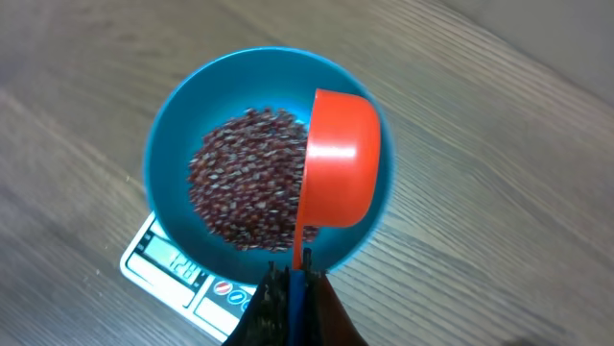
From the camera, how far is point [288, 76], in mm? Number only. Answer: 251
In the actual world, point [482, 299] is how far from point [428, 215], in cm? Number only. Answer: 9.3
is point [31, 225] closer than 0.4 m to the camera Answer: Yes
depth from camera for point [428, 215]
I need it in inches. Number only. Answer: 12.4
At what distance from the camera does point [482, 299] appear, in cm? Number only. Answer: 30.0
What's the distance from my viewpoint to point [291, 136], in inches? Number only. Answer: 10.7
